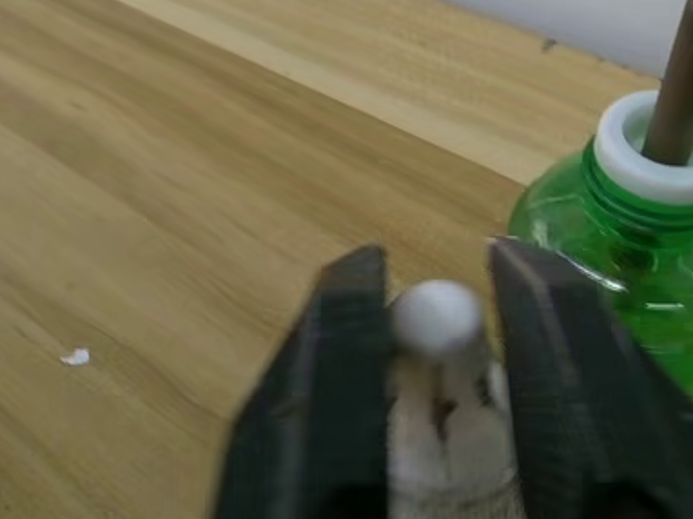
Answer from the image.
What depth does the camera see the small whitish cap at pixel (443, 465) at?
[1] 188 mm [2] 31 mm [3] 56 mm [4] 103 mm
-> 4
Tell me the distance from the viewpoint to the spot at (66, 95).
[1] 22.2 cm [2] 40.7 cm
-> 1
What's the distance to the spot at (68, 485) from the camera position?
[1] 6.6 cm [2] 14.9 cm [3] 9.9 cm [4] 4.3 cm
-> 2
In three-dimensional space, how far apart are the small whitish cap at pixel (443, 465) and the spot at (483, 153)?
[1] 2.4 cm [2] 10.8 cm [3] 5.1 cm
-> 2
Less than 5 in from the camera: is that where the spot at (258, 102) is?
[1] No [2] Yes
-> 1
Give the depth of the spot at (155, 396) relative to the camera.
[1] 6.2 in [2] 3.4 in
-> 1
